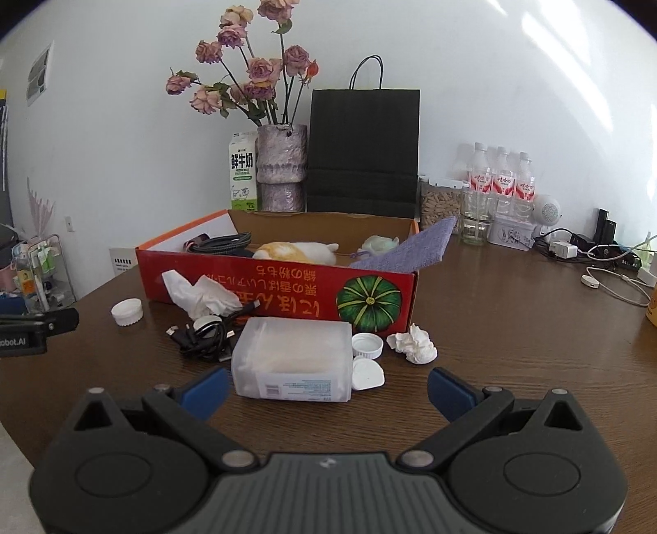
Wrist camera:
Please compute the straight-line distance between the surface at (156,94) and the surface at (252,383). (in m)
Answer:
1.090 m
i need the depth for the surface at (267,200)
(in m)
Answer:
0.741 m
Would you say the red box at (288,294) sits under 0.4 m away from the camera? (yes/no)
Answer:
yes
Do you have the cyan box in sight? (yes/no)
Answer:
no
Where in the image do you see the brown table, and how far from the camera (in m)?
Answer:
(513,321), 0.319 m
